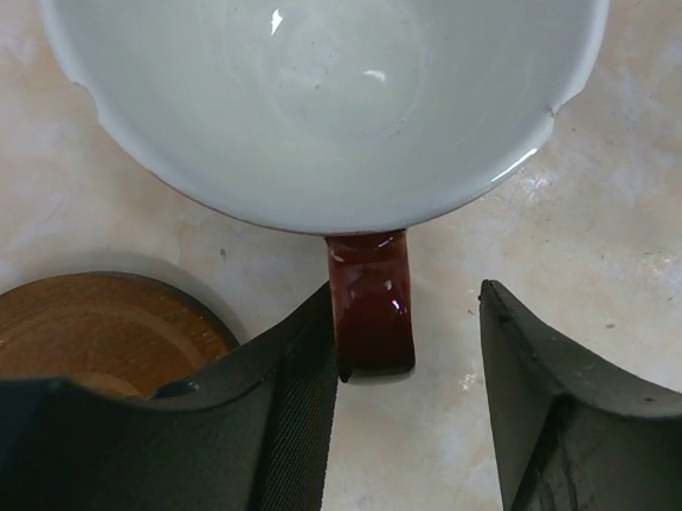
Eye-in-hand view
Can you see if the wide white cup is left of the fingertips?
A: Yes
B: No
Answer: A
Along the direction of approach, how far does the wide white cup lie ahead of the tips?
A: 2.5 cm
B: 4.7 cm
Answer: B
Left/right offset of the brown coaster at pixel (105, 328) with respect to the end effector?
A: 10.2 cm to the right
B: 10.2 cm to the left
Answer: B
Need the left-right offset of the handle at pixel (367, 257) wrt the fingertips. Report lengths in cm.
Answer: 0.9 cm to the left
